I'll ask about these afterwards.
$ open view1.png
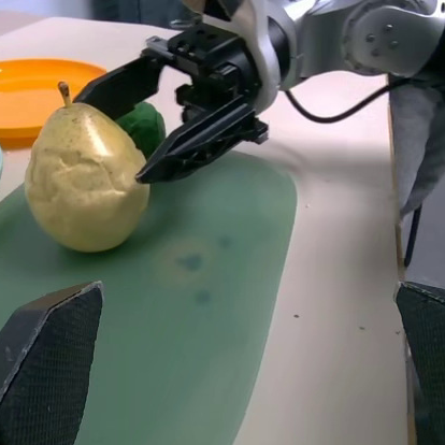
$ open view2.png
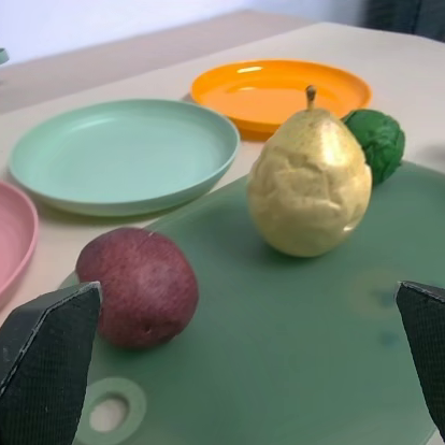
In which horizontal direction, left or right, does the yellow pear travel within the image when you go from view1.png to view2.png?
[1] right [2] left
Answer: 1
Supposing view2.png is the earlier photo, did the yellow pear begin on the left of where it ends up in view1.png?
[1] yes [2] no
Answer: 2
